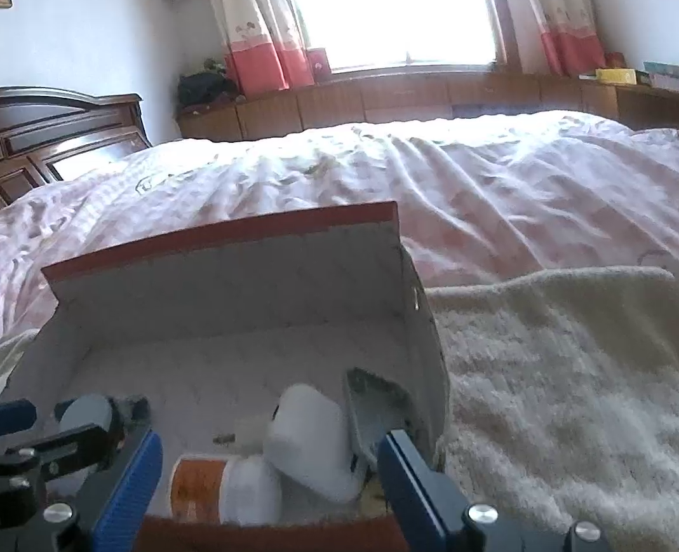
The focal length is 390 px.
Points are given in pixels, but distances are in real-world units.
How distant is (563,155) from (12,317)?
2.776ft

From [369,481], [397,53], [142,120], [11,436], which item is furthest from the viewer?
[397,53]

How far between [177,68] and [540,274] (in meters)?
2.760

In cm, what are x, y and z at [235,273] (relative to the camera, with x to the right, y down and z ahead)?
(-6.8, -0.2, 25.1)

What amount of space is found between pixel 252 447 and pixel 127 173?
94.8 cm

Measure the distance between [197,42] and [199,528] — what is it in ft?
9.842

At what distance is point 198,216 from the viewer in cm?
45.2

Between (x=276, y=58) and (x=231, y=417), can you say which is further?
(x=276, y=58)

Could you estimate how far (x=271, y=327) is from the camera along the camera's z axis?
0.908 ft

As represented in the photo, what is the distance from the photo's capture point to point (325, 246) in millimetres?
237

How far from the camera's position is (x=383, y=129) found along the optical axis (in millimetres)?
1161

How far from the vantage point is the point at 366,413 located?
0.568 ft

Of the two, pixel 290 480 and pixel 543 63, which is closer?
pixel 290 480

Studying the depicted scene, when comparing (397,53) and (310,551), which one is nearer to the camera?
(310,551)

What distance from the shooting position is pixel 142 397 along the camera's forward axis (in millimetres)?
213

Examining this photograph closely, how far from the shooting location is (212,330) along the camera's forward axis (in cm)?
27.9

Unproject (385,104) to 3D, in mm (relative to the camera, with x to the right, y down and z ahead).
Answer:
(306, -1026, 2168)

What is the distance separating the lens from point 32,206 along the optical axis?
59.1 centimetres

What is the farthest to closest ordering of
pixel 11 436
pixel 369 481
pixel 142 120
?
pixel 142 120 > pixel 11 436 > pixel 369 481

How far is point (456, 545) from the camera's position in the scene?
6.4 centimetres

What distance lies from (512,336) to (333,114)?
7.294 feet

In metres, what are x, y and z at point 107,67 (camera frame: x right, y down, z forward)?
(-1.102, -1.137, 1.536)

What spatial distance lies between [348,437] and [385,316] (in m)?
0.118
